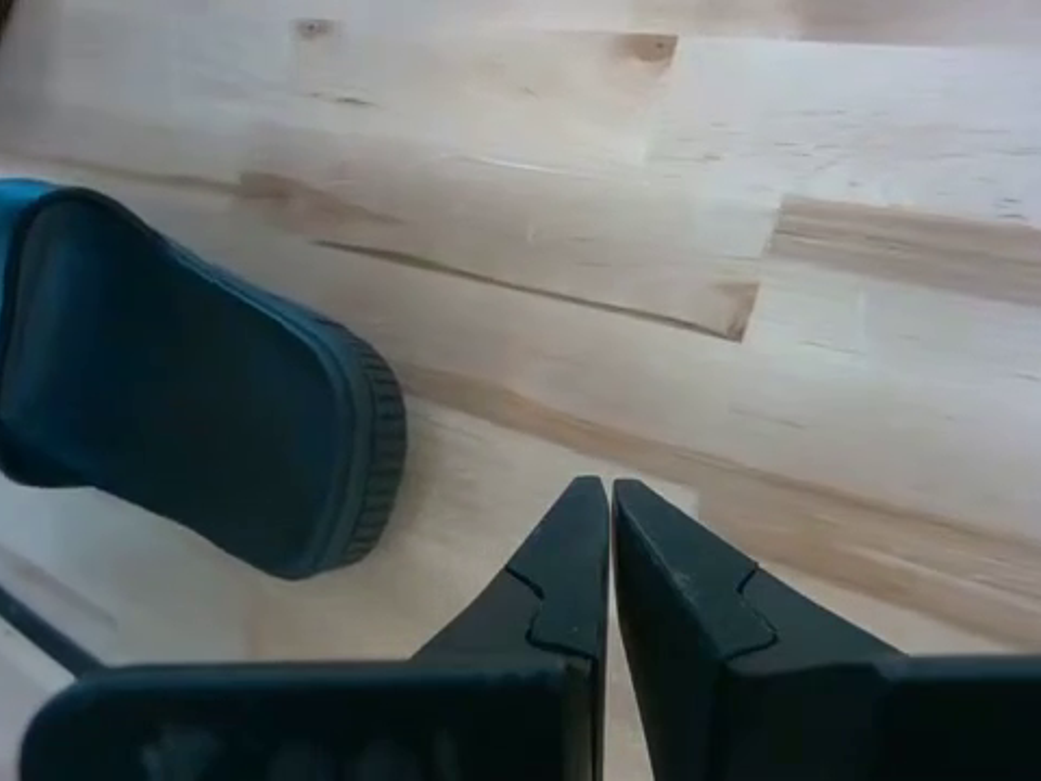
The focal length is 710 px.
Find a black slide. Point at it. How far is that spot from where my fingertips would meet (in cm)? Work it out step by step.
Where the fingertips would meet: pixel (627, 511), depth ≈ 10.9 cm
Black slide: pixel (152, 382), depth ≈ 25.6 cm
Ahead = object depth − fingertip depth = 25.6 − 10.9 = 14.7 cm
Right of the fingertips ≈ -15.8 cm
Down from the fingertips ≈ -2.1 cm
Total distance = √(ahead² + right² + down²) = √(14.7² + (-15.8)² + (-2.1)²) = 21.7 cm
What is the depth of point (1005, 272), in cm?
17.5
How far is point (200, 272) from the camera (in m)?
0.249
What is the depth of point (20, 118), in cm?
36.0
